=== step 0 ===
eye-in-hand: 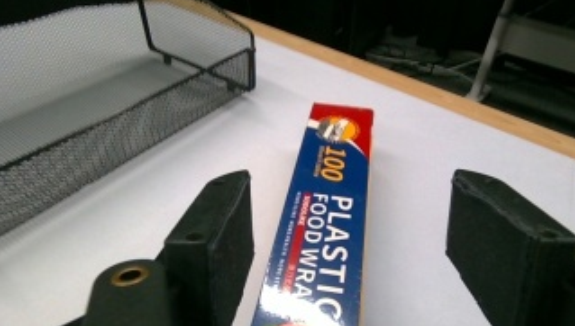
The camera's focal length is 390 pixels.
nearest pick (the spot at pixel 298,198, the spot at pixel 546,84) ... spot at pixel 298,198
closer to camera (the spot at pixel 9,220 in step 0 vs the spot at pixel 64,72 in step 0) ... spot at pixel 9,220 in step 0
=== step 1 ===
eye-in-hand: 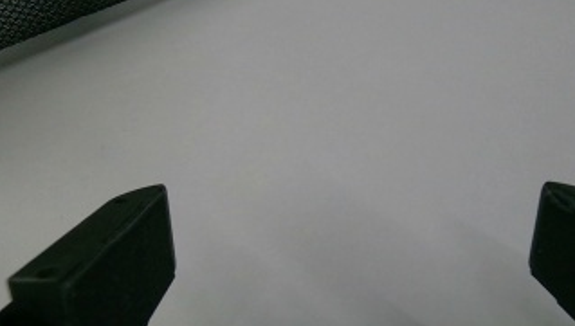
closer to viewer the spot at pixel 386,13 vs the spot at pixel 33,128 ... spot at pixel 33,128
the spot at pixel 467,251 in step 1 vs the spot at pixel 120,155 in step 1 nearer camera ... spot at pixel 467,251 in step 1
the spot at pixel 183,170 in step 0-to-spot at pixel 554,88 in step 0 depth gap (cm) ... 154.6
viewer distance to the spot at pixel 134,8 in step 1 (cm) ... 28.7
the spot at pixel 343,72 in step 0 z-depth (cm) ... 49.3
